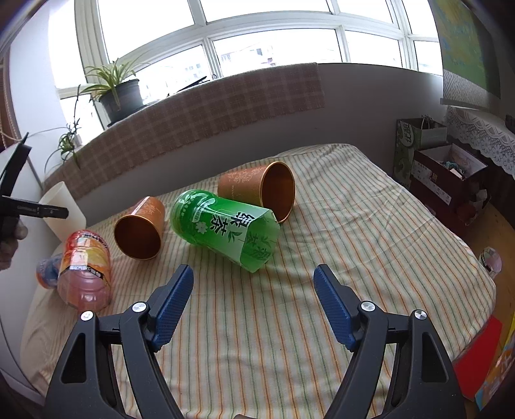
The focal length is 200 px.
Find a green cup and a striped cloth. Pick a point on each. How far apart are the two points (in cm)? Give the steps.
Green cup: pixel (242, 231), depth ≈ 16.6 cm
Striped cloth: pixel (254, 348), depth ≈ 13.5 cm
Offset in the image plane ≈ 9.5 cm
Depth offset = 16.6 − 13.5 = 3.1 cm
Straight-line distance = √(offset in the image plane² + depth offset²) = √(9.5² + 3.1²) = 10.0 cm
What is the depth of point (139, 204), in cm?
25.7
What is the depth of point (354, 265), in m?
0.166
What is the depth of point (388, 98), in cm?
43.9
